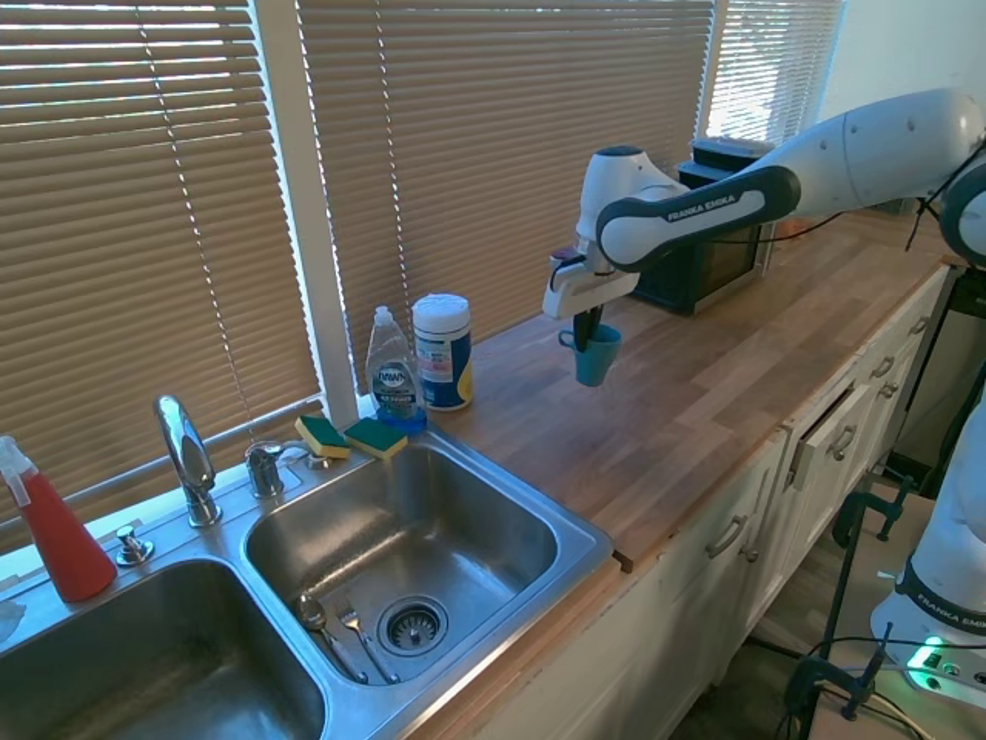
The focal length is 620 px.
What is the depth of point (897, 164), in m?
0.641
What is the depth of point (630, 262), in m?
0.798
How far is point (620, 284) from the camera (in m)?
1.018
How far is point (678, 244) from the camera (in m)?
0.762
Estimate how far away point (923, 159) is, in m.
0.629
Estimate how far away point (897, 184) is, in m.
0.656
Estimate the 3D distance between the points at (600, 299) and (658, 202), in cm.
25.9
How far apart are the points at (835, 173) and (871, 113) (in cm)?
6.7
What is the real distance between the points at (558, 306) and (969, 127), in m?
0.514
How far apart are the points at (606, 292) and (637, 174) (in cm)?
20.7
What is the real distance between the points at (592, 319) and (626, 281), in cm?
8.4
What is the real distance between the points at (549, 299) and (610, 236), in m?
0.176
